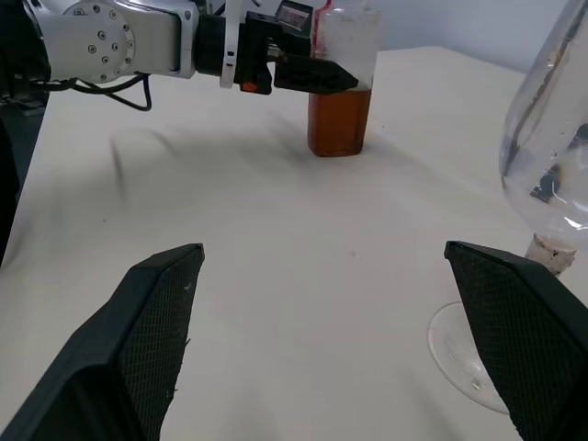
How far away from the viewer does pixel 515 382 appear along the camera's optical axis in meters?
0.072

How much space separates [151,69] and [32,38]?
0.086 meters

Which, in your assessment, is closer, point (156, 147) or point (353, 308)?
point (353, 308)

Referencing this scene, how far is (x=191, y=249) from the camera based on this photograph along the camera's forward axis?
96mm

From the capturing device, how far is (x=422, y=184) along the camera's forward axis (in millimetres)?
345

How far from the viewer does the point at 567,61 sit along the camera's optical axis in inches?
4.43

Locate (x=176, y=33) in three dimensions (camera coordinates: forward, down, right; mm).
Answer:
(308, -159, -97)

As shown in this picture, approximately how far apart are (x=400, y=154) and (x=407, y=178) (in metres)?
0.053

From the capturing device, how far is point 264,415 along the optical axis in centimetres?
16.9

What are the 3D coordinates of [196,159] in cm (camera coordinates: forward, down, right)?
(37.4, -6.2, -9.6)

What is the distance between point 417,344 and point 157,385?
0.171 m

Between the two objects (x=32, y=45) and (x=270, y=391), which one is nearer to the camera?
(x=270, y=391)

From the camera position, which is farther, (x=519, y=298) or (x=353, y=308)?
(x=353, y=308)

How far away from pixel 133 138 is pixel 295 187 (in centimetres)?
20.9

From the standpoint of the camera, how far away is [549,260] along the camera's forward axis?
0.144 meters

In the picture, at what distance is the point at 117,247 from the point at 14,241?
80mm

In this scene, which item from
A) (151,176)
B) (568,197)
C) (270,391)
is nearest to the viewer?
(568,197)

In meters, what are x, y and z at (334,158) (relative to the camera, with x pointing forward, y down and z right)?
(0.385, -0.065, 0.048)

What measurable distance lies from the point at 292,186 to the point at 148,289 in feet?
0.892

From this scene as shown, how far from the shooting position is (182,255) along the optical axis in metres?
0.089

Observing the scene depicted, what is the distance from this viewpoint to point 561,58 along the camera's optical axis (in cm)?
11.4

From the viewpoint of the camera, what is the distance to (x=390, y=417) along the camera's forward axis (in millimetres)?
171

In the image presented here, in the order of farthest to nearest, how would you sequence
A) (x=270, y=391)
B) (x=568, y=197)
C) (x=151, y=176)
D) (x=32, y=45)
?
1. (x=151, y=176)
2. (x=32, y=45)
3. (x=270, y=391)
4. (x=568, y=197)
